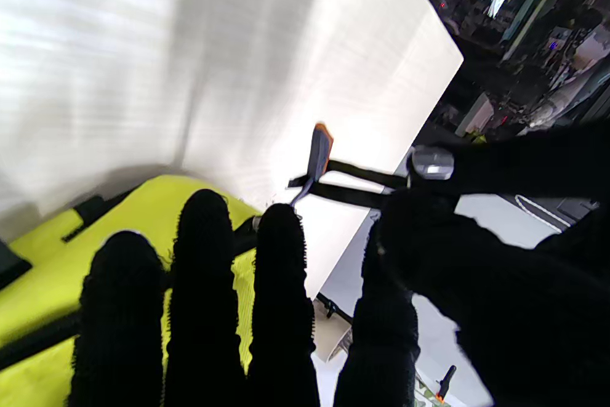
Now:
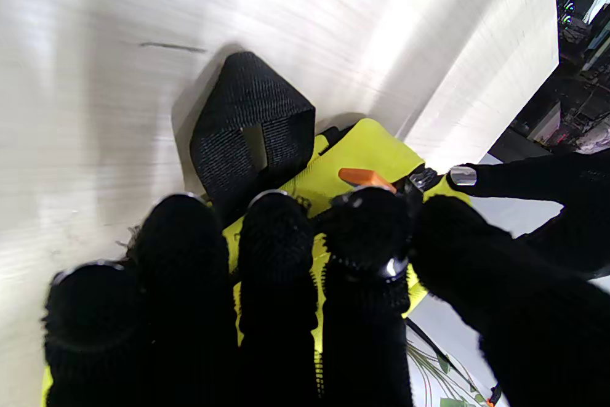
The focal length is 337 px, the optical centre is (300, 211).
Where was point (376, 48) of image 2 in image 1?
[123, 87]
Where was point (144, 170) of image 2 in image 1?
out of view
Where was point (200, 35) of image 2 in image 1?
out of view
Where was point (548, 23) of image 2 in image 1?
[429, 24]
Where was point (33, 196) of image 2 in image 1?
out of view
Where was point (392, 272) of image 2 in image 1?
moved
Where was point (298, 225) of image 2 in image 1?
moved
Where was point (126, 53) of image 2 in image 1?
out of view
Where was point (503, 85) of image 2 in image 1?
[393, 92]
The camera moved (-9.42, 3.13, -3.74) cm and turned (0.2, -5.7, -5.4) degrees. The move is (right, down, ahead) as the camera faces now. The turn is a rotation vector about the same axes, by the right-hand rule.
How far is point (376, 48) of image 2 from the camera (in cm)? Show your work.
Same point in image 1: (123, 87)
Lens distortion: small
Without the rotation = (123, 87) rotated by (-0.2, 5.7, 5.4) degrees = (176, 80)
Shift in x = 176 - 376 = -200 px
Pixels from centre = 176 - 300 = -124 px
Depth = (focal length * move right - pixels from centre * move ahead) / shift = (337 * (-9.42) - (-124) * (-3.74)) / (-200) = (-3174.54 - 463.76) / (-200) = -3638.3 / (-200) = 18.2 cm
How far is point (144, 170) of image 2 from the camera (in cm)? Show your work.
Same point in image 1: out of view, so can't triangulate
Depth ≈ 12.4 cm
